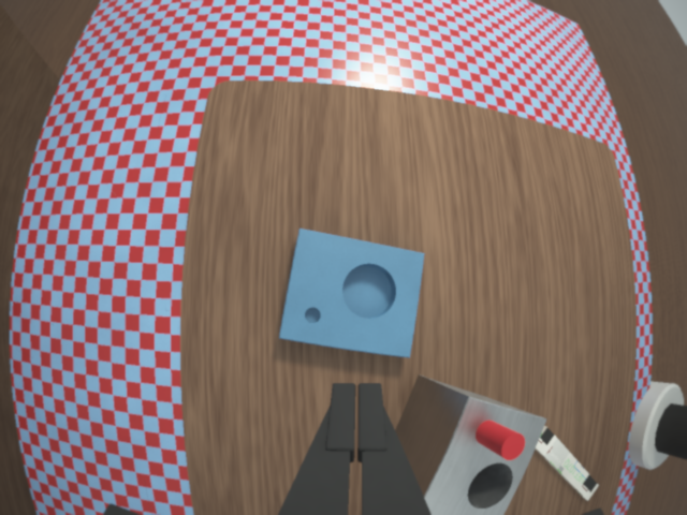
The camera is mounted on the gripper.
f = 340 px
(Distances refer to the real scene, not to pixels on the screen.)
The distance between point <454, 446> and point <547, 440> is 5.2 in.
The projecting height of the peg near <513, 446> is 0.9 in.
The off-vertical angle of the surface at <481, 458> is 90 degrees.
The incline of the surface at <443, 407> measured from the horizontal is 90 degrees.
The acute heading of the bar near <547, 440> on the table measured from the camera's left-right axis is 45 degrees.
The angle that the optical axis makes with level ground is 77 degrees.
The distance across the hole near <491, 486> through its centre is 1.0 in.
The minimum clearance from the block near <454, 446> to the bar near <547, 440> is 2.3 in.
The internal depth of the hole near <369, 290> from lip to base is 0.4 in.
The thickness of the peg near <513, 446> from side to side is 0.5 in.
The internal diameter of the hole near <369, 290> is 1.2 in.
